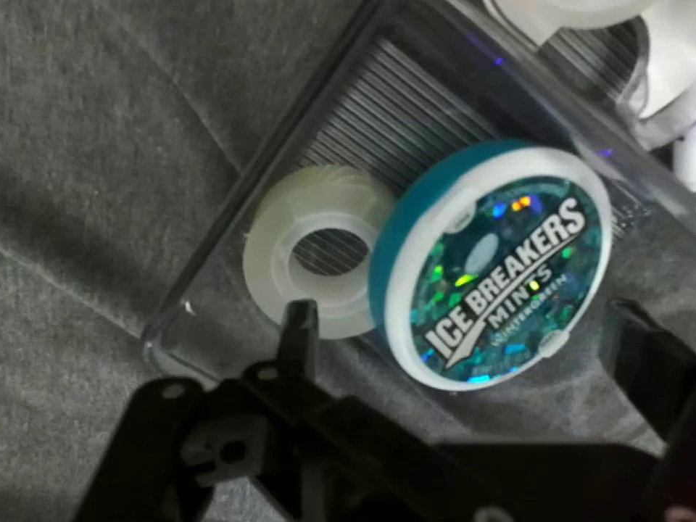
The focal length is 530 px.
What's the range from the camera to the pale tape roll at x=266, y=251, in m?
0.183m or so.
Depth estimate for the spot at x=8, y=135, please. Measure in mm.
Depth: 173mm.
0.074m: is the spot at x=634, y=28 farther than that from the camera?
yes
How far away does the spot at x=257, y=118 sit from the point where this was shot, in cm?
It's 17.1cm away.
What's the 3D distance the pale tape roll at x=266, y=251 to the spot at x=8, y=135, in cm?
My estimate is 8.9cm.
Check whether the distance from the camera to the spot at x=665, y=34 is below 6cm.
no
